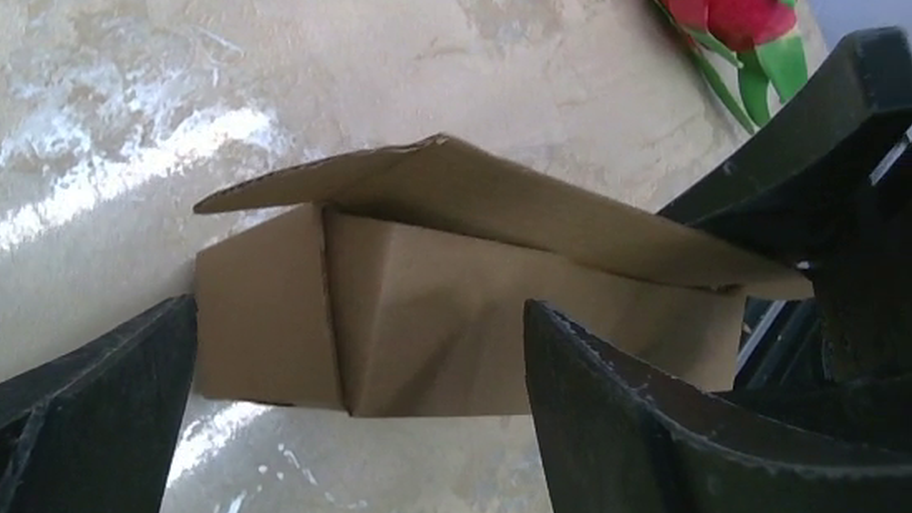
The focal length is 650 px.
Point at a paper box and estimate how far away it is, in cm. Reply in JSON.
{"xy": [370, 301], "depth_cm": 15.0}
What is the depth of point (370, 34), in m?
0.302
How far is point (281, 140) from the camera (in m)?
0.267
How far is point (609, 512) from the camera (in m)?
0.091
